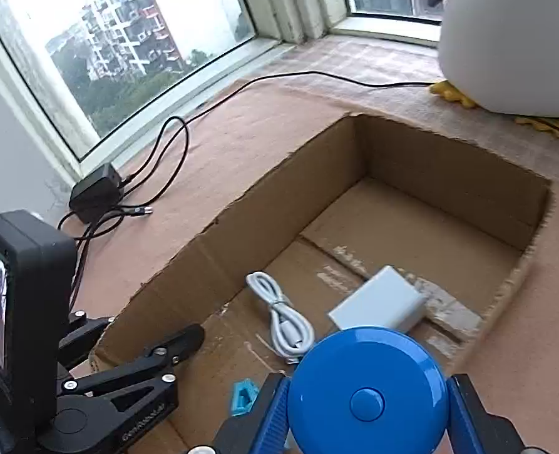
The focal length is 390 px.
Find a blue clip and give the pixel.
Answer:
(241,396)

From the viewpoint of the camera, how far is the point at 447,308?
214 millimetres

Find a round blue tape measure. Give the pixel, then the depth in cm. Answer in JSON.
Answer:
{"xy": [367, 406], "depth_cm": 9.9}

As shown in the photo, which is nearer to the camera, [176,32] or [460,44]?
[460,44]

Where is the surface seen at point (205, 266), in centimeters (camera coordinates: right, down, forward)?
(-5.1, 2.6, 26.1)

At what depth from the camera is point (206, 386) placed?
0.240 m

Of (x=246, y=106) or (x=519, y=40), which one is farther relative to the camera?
(x=246, y=106)

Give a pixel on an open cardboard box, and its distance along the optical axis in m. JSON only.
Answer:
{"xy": [213, 249], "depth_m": 0.261}

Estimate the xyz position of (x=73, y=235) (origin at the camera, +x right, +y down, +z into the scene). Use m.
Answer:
(-0.267, 0.001, 0.447)

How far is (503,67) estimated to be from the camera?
286 mm

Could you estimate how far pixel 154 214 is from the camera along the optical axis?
40.5 cm

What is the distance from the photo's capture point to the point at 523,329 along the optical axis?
19.1 centimetres

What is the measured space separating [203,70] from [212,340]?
474 mm

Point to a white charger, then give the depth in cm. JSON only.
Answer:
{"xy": [380, 302], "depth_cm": 20.9}

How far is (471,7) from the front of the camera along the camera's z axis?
281mm

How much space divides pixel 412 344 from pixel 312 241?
0.185m

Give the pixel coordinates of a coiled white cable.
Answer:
(279, 321)

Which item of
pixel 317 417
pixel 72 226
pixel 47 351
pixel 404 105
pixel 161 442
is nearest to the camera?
pixel 317 417

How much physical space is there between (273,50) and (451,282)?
0.523 m

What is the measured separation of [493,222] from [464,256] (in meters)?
0.031

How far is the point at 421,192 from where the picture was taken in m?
0.275

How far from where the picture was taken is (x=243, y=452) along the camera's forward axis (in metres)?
0.079
